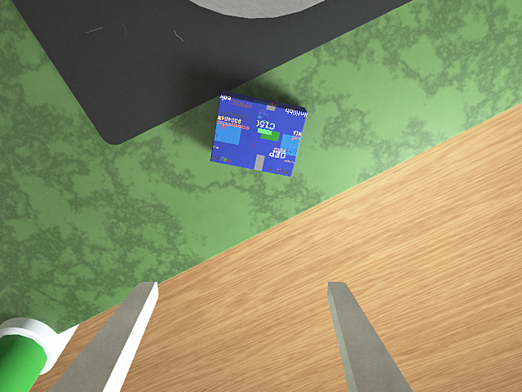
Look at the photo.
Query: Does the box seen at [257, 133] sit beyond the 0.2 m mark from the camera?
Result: yes
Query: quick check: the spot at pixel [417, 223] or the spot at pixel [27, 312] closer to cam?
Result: Of the two, the spot at pixel [417, 223] and the spot at pixel [27, 312], the one nearest the camera is the spot at pixel [27, 312].
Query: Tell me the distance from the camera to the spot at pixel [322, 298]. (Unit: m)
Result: The range from the camera to the spot at pixel [322, 298] is 1.626 m.
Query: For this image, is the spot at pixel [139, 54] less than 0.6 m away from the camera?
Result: yes
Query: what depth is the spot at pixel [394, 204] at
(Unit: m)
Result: The depth of the spot at pixel [394, 204] is 1.438 m.
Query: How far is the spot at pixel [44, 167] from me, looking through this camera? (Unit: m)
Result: The depth of the spot at pixel [44, 167] is 0.424 m.
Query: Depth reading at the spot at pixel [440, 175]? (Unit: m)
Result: Relative to the camera, the spot at pixel [440, 175] sits at a depth of 1.387 m.
